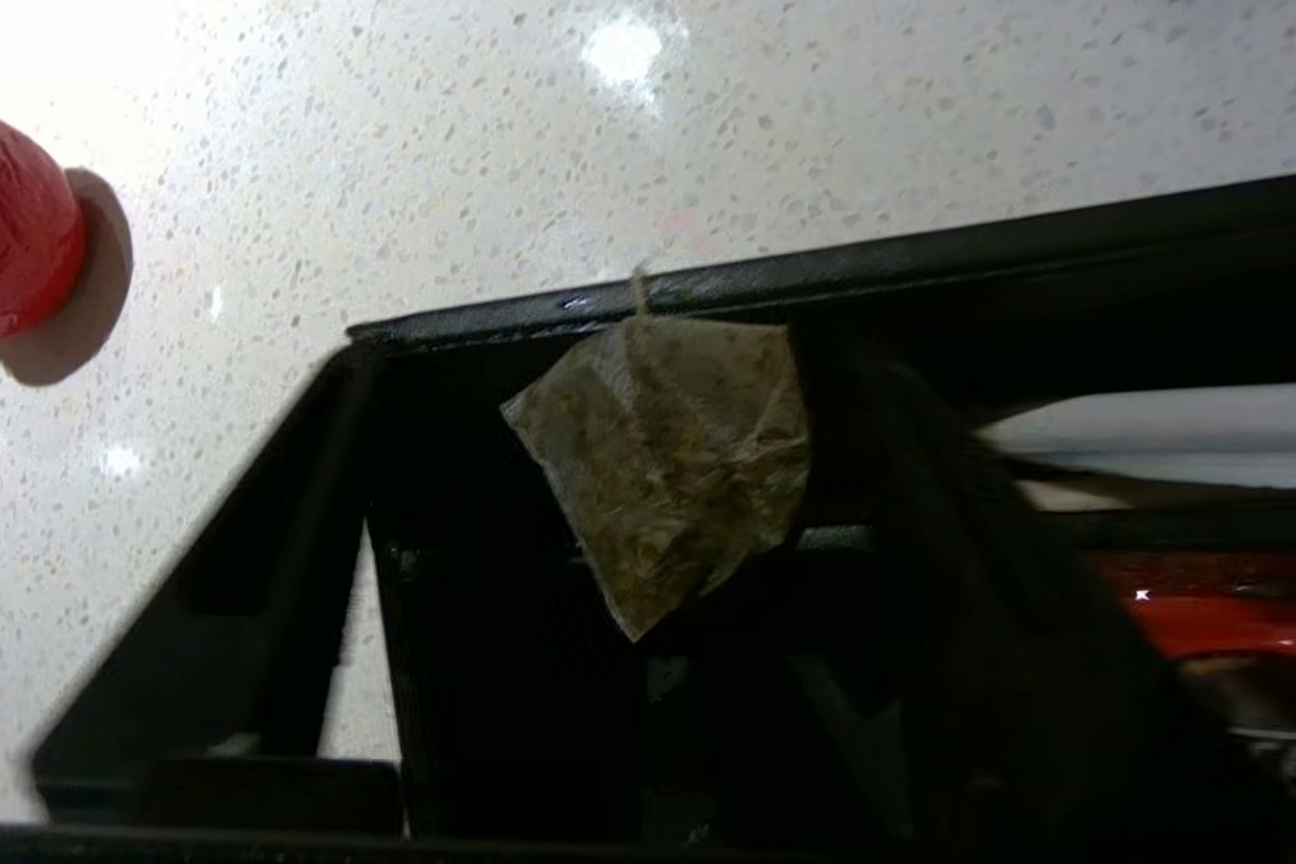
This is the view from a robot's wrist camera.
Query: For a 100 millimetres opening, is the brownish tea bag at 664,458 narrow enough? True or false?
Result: true
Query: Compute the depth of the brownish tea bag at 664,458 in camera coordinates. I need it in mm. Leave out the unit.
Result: 112
